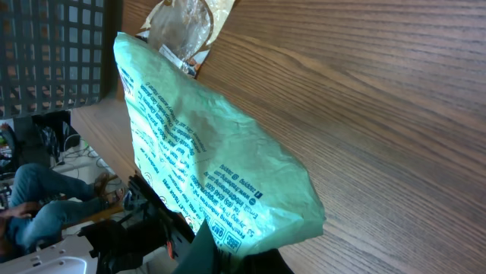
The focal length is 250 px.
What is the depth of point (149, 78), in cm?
9.7
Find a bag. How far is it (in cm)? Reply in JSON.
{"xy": [225, 177], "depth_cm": 7.9}
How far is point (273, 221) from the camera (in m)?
0.070
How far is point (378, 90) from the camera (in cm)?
25.3
